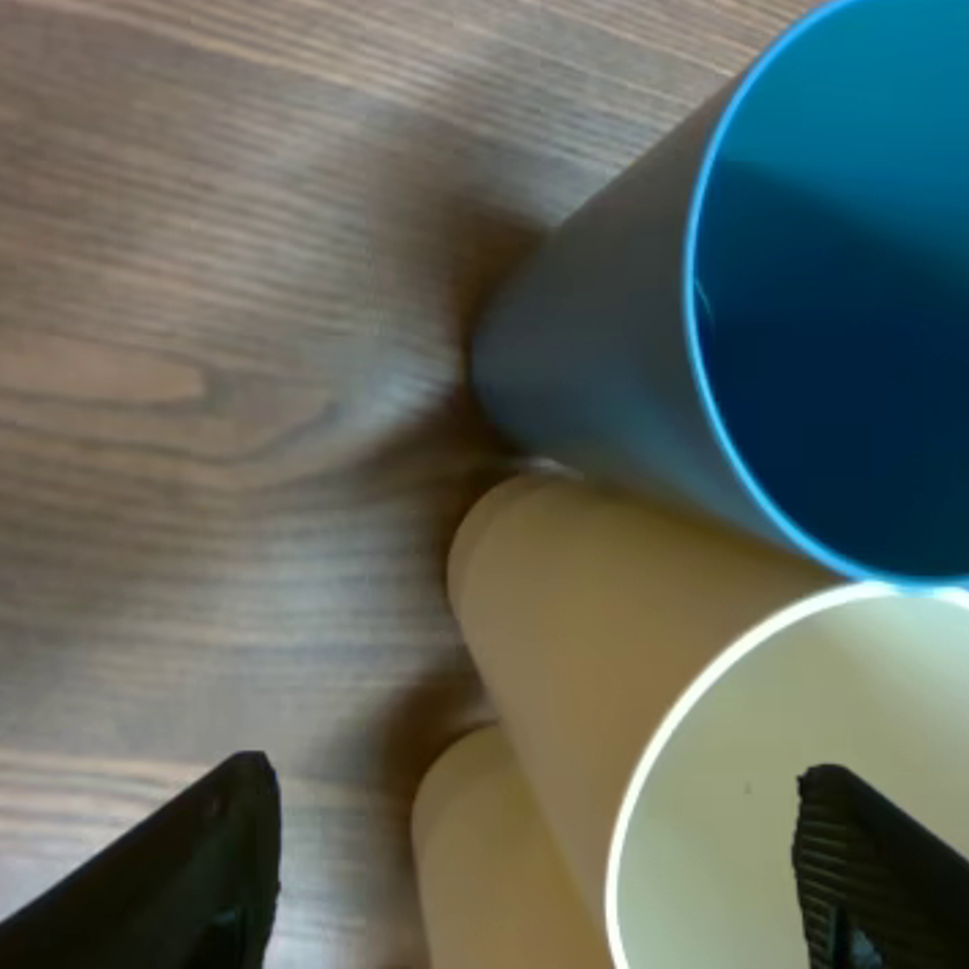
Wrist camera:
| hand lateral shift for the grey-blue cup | right: 0.072 meters |
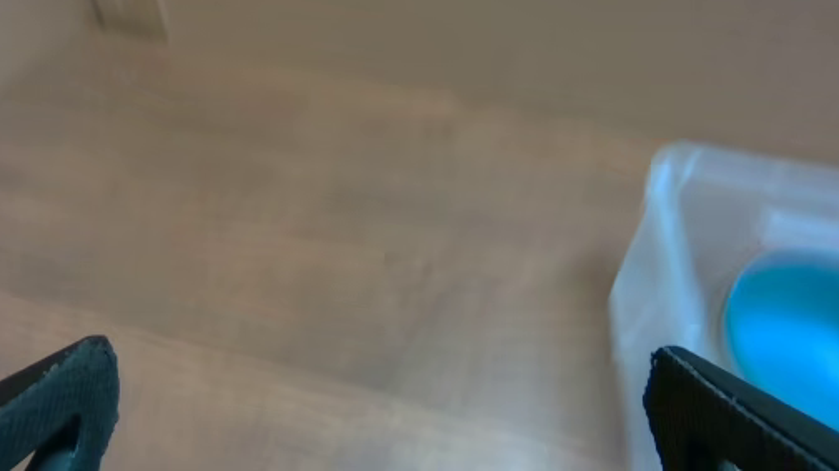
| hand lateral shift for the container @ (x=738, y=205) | right: 0.258 meters |
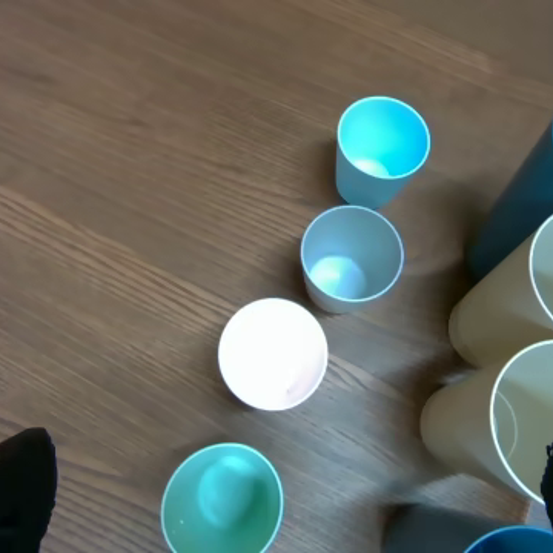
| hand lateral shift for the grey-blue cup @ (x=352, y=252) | right: 0.041 meters |
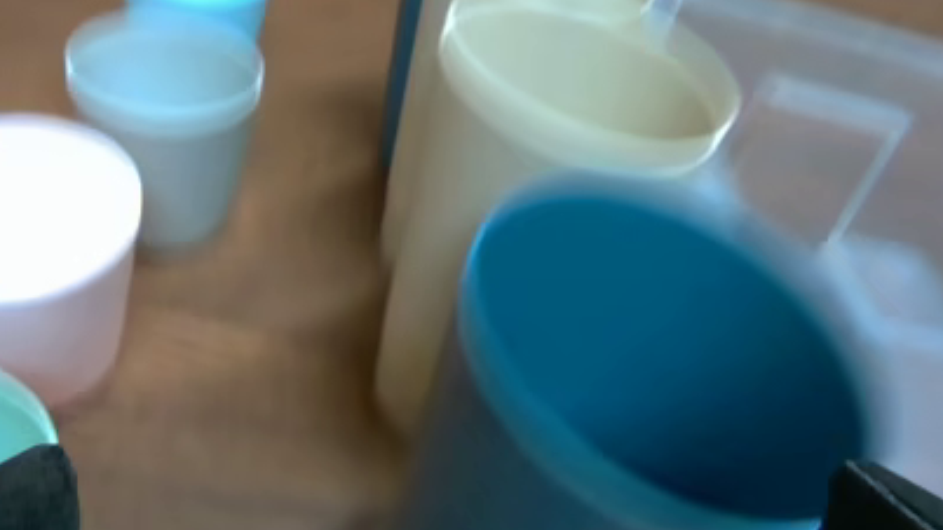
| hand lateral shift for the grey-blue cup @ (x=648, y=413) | right: 0.055 meters |
